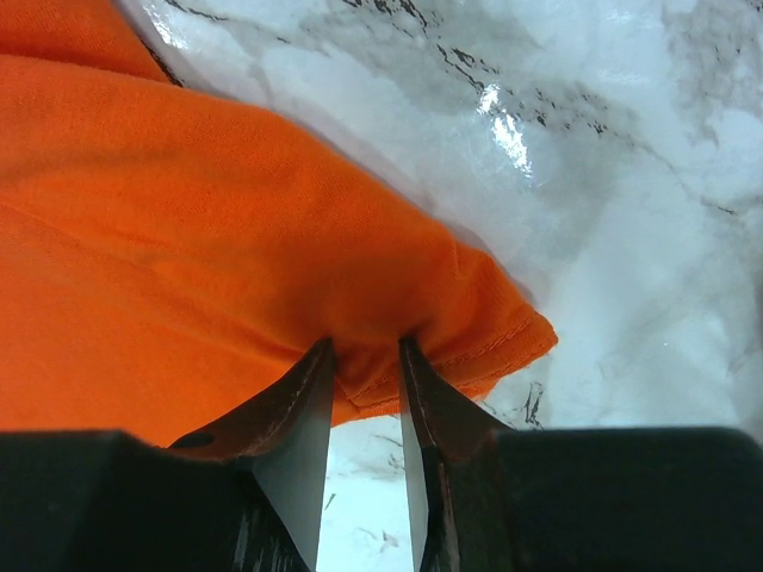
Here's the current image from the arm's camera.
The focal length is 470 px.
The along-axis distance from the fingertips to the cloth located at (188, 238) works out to 1.0 centimeters.
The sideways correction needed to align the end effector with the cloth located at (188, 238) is 4.6 centimeters to the left.
